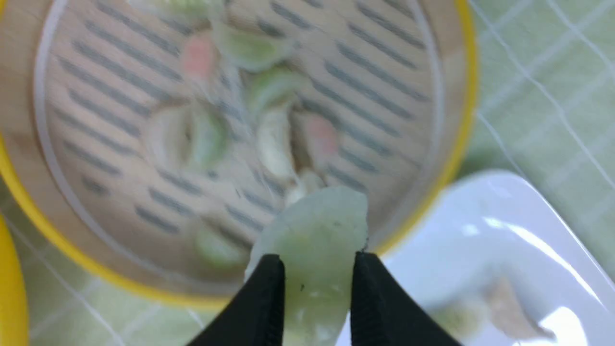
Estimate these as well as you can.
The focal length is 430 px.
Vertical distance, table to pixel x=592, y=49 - 0 millimeters
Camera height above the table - 295 millimeters
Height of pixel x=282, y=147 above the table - 47 millimeters
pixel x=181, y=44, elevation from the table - 35 millimeters
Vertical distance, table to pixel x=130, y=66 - 32 millimeters
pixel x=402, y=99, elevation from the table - 28 millimeters
